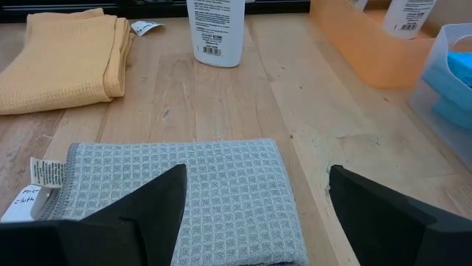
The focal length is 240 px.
Query: On screen, relative to the white bottle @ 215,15, is the grey cloth @ 241,231 up or down?
Result: down
Query: Is the gripper to the right or left of the white bottle in the image?
Result: right
Query: The grey cloth @ 241,231 stays put; to reach it, must the white bottle move farther from the camera or closer to it?
Result: closer
